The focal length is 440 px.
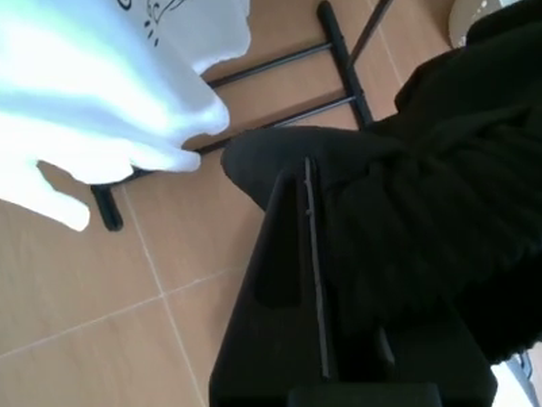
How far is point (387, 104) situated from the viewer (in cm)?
125.5

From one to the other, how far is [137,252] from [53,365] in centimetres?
37.7

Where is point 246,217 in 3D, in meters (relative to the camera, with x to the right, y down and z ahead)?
(-0.067, 0.037, 1.249)

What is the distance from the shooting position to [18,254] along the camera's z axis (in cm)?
123.8

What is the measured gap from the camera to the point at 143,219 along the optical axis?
1.246 meters

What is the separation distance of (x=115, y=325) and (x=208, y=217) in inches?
15.26

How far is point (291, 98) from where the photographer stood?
1.255 m

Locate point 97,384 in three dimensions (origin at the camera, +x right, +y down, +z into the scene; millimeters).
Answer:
(-467, 490, 1225)

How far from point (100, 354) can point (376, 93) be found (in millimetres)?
1059

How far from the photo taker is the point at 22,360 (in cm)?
122.9

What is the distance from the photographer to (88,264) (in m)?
1.240

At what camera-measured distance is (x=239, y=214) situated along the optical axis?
1249 mm

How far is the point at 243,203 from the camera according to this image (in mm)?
1246

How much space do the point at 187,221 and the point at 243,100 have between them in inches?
14.75

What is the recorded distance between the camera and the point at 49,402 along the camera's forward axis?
4.009 ft

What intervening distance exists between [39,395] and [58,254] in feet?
1.246

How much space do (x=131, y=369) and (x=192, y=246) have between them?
37.0 centimetres

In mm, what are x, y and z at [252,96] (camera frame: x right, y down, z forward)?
(-52, -305, 1253)
